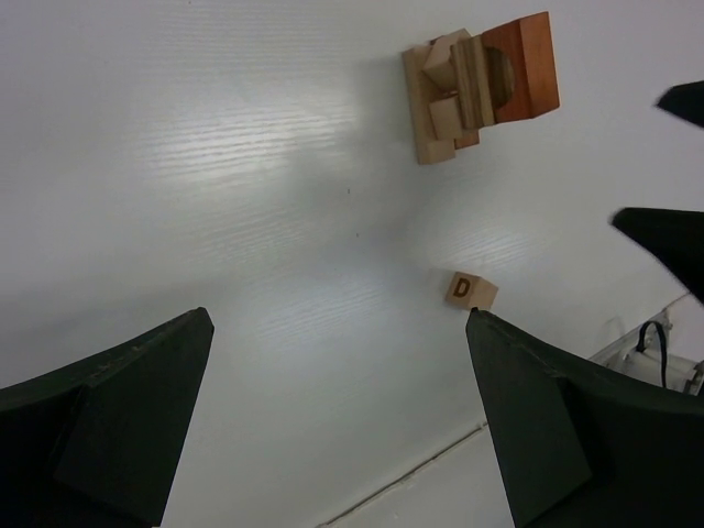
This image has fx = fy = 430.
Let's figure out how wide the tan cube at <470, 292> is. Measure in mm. 39 millimetres wide.
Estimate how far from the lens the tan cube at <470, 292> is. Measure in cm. The tan cube at <470, 292> sits about 38.3 centimetres away.
